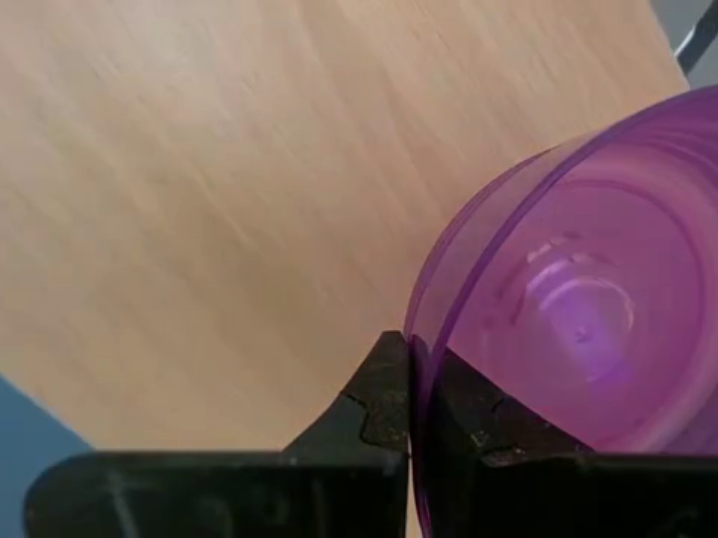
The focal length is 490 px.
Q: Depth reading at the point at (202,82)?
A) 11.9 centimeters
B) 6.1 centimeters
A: A)
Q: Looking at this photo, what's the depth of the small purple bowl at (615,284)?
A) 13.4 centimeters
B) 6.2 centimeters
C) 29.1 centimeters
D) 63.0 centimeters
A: A)
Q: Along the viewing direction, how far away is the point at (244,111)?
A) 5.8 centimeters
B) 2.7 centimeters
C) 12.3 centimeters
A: C)
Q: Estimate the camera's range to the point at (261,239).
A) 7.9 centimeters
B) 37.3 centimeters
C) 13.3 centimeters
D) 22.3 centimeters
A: C)
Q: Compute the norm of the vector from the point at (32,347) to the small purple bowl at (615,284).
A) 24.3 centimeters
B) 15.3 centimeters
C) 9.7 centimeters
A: B)
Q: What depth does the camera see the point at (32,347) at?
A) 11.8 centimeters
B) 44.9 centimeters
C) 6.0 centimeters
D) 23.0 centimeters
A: A)
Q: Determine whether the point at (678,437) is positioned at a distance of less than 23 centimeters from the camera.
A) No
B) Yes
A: B)
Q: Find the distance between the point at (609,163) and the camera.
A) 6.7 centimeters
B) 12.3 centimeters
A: B)
